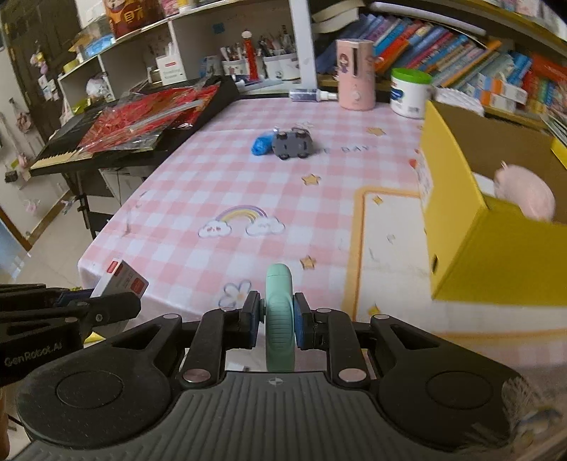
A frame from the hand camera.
At which pixel can you see a keyboard, and how far away, in inches? (Use "unknown" if it's out of view.)
[58, 146], 30.2 inches
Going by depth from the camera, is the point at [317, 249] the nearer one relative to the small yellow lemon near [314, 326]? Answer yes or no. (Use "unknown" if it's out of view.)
unknown
